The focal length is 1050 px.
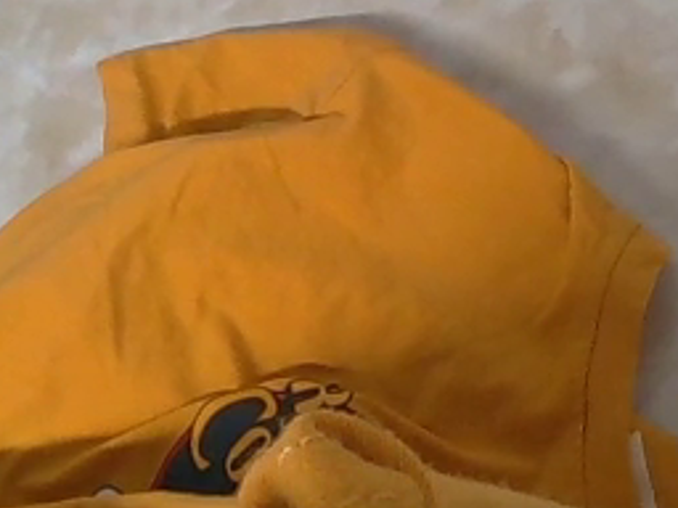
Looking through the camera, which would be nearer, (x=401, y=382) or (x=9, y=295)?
(x=401, y=382)

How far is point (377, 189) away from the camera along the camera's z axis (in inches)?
16.39

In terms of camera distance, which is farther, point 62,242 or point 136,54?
point 136,54

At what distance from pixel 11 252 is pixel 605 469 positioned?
0.271 m

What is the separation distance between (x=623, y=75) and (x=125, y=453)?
25.2 cm

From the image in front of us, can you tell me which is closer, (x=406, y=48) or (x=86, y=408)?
(x=86, y=408)

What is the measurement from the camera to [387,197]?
0.414m

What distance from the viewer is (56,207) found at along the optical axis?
46.9 centimetres

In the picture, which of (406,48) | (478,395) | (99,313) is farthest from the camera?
(406,48)

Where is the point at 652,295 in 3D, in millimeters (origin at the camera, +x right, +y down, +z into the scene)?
(117, 15, 383)

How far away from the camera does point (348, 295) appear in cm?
40.8

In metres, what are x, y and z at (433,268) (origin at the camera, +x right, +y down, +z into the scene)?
(0.036, 0.005, 0.401)

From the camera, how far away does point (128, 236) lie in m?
0.428

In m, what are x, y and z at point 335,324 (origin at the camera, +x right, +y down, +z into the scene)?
(-0.001, 0.027, 0.408)

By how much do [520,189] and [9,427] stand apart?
0.228 m

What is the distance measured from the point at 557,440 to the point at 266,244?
13.9 centimetres

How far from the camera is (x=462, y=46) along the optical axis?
1.498 ft

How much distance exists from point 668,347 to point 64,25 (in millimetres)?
358

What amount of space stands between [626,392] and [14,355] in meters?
0.244

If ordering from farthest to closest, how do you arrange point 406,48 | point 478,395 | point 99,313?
point 406,48 → point 99,313 → point 478,395

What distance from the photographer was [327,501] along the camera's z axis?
0.256 feet

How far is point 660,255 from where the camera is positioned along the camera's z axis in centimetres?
37.1

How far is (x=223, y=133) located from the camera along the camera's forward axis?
1.442 ft
